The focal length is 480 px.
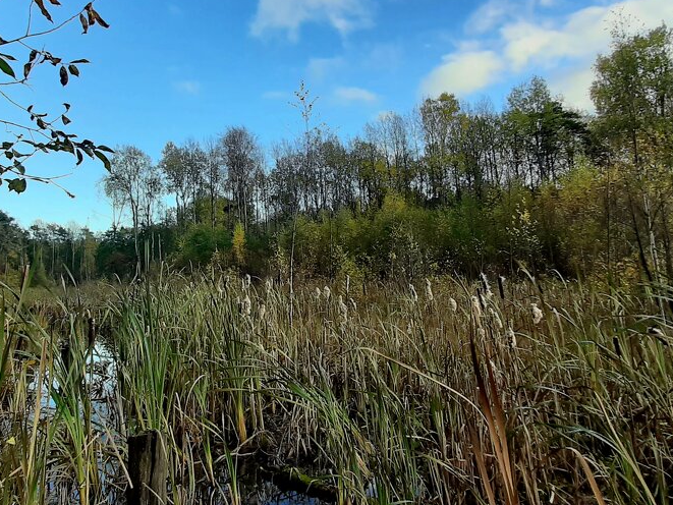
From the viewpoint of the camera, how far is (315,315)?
582 centimetres

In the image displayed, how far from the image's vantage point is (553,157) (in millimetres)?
31198

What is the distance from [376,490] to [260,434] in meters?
1.64

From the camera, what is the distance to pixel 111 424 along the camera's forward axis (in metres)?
3.15

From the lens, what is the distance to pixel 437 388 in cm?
314

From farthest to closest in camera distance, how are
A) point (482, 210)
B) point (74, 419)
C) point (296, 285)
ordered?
point (482, 210) → point (296, 285) → point (74, 419)

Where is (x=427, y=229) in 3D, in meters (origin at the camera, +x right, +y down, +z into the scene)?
(4.12, -1.16, 24.44)

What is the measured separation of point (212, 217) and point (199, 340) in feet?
113

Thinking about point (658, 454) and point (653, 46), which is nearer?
point (658, 454)

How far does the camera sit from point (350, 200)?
34.1 metres

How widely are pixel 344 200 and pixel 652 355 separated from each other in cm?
3196

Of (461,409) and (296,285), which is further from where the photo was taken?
(296,285)

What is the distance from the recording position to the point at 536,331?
3.80 meters

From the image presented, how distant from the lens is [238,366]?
2.92 meters

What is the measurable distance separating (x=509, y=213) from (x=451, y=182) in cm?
791

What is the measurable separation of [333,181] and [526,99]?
1268cm

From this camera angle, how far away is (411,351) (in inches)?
163

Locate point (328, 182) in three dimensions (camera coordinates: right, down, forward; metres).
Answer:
(-0.85, -5.02, 34.74)

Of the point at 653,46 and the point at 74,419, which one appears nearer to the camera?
the point at 74,419

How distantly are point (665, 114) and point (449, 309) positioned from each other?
48.2ft

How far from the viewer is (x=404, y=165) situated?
3154cm

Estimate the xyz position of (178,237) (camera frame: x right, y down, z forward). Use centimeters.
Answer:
(-891, -83, 2593)

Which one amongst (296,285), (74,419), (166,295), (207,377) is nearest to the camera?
(74,419)
